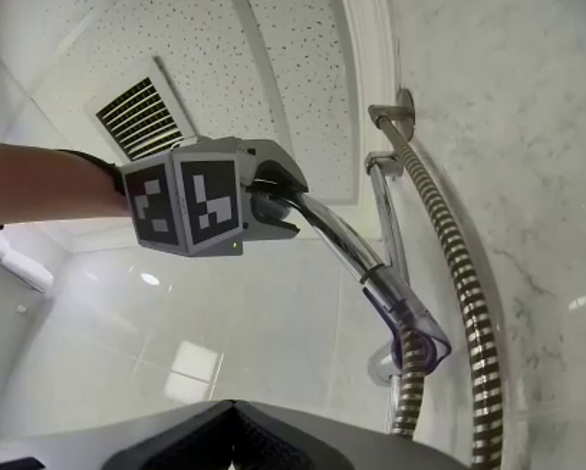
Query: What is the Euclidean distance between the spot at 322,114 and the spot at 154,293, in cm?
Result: About 62 cm.
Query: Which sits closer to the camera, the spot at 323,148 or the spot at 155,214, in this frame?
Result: The spot at 155,214.
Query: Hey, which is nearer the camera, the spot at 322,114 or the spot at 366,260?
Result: The spot at 366,260.
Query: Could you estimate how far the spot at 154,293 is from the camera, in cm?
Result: About 53 cm.
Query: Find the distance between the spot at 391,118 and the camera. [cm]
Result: About 29 cm.
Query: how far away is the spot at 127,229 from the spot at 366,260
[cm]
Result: About 90 cm.
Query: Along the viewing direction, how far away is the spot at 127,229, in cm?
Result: About 72 cm.
